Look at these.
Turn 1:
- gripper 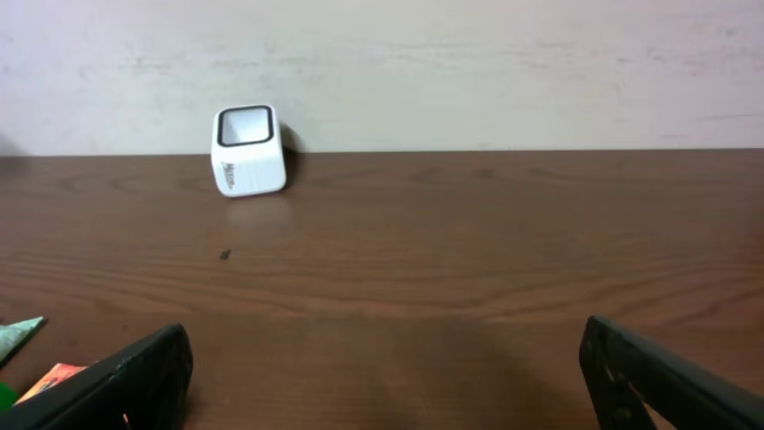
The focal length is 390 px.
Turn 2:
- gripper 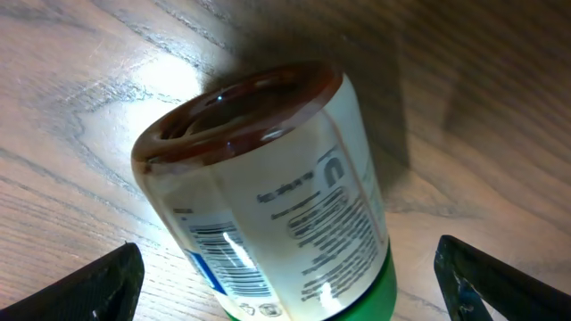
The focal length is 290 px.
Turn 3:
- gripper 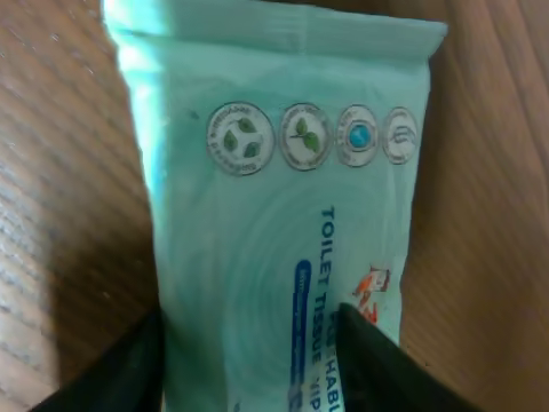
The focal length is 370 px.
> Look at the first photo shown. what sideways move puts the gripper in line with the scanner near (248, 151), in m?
0.162 left
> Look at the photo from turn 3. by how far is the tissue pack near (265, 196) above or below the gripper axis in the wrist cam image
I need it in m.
0.040 up
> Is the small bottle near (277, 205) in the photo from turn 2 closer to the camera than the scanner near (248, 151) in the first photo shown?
Yep
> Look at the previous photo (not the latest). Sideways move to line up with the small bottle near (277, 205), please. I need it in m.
0.001 left
